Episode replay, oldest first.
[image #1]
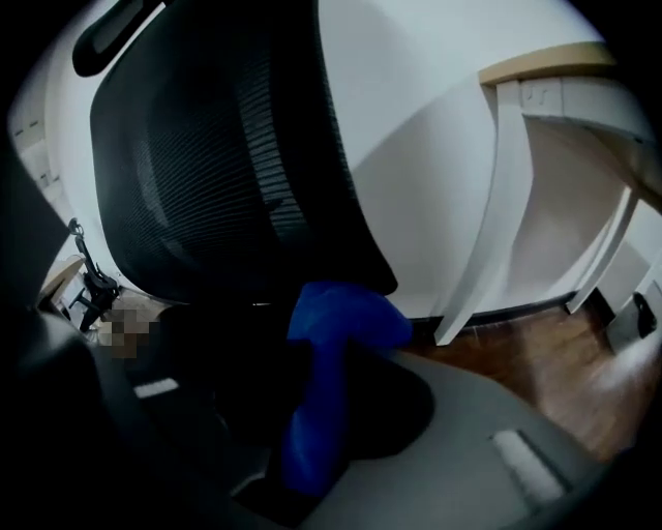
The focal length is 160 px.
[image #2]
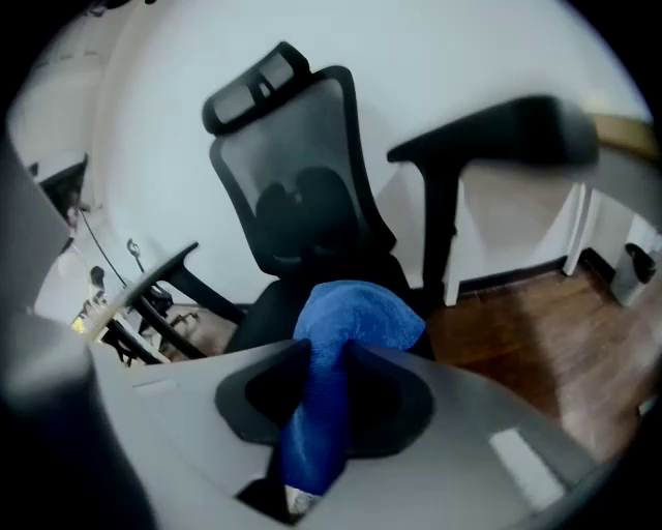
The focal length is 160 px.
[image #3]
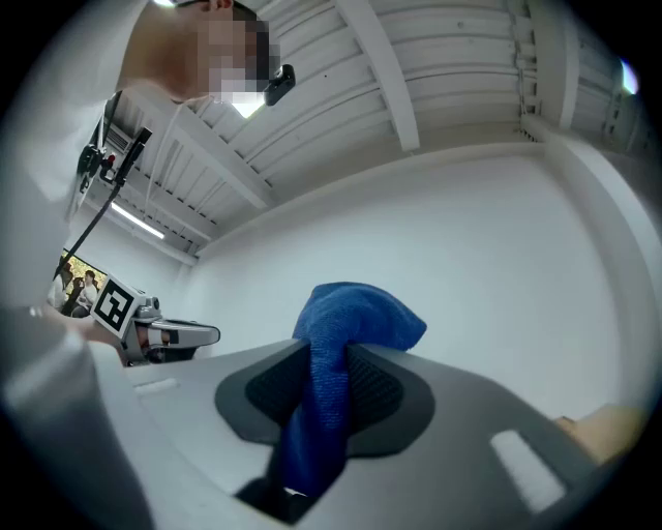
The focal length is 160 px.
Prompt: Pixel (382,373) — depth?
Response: 6.4 cm

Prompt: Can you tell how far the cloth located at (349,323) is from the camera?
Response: 10.2 cm

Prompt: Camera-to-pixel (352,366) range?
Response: 9.0 cm

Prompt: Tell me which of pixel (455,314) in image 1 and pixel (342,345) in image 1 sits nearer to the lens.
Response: Pixel (342,345) in image 1

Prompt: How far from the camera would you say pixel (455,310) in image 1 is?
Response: 31.7 cm

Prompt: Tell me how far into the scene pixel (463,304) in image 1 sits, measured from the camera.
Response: 28.7 cm

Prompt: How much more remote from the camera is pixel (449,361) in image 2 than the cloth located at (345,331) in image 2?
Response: 39.0 cm

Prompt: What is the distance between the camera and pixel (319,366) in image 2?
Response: 9.2 cm

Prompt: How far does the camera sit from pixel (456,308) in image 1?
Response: 31.3 cm

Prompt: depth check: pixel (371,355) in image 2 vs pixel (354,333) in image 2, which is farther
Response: Pixel (354,333) in image 2

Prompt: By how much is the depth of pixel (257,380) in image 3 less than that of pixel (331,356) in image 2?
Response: 3.8 cm

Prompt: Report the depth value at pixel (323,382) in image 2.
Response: 8.9 cm

